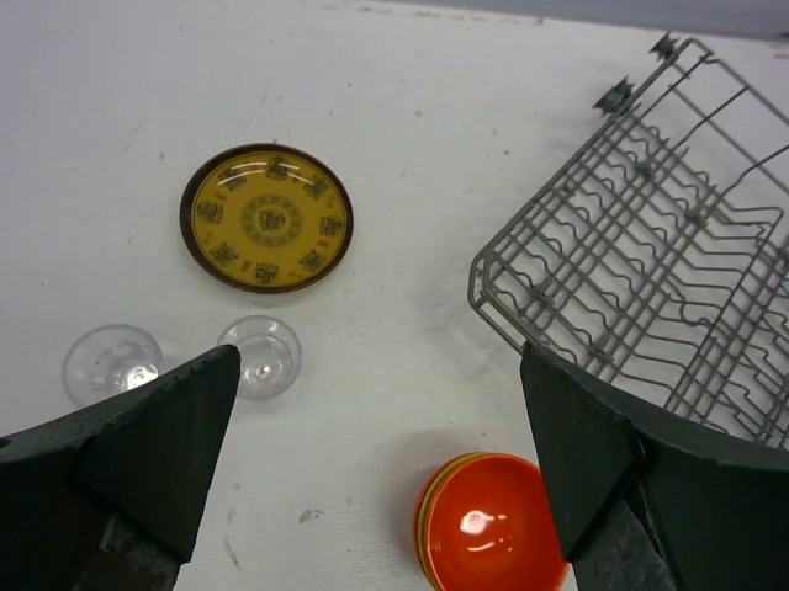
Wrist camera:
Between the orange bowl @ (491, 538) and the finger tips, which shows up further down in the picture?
the orange bowl @ (491, 538)
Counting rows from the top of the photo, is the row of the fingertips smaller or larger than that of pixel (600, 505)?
smaller
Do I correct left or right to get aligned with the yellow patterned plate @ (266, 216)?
left
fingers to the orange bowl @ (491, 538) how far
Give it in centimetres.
28.2
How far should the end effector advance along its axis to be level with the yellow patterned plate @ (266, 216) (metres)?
0.272
